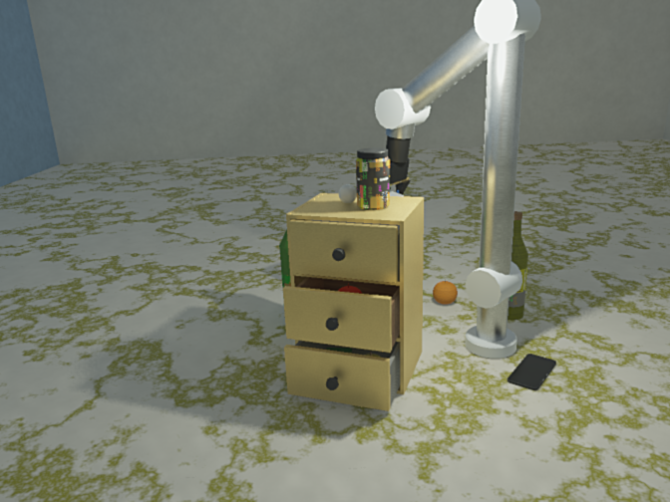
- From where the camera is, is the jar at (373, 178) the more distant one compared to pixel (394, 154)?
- no
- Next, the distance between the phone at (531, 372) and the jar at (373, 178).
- 2 feet
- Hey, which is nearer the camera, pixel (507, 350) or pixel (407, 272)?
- pixel (407, 272)
